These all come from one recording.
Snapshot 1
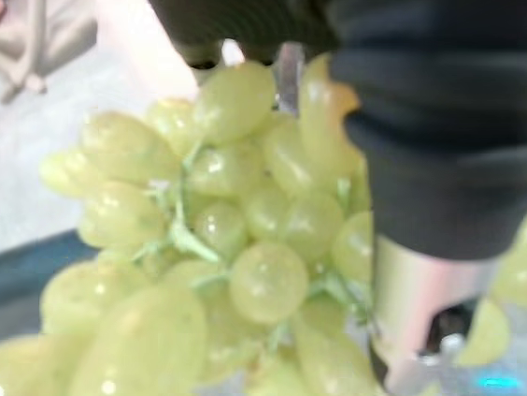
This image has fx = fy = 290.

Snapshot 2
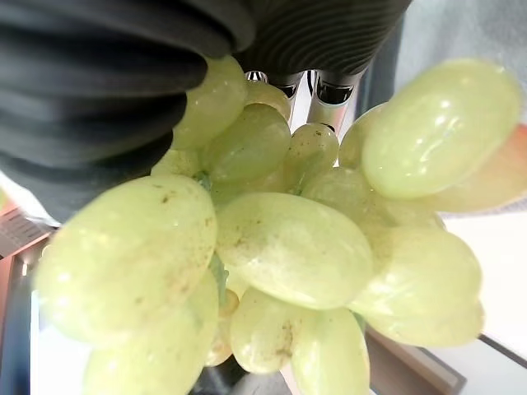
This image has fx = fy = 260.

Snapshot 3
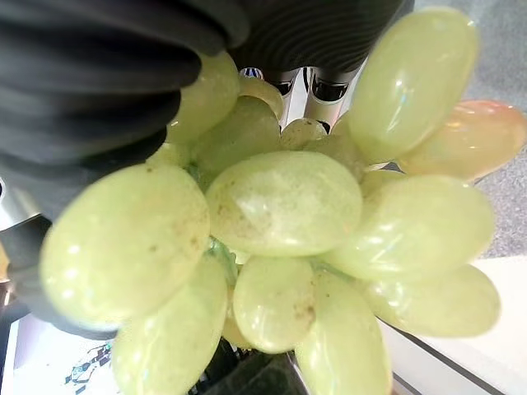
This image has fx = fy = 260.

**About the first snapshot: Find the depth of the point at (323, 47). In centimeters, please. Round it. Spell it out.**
nine centimetres

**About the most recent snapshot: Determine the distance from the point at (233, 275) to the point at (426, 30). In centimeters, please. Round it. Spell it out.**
seven centimetres

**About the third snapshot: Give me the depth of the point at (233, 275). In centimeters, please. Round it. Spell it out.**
seven centimetres

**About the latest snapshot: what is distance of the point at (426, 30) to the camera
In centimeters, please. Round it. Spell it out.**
five centimetres

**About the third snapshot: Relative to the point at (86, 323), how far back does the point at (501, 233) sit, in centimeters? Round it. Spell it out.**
seventy-one centimetres

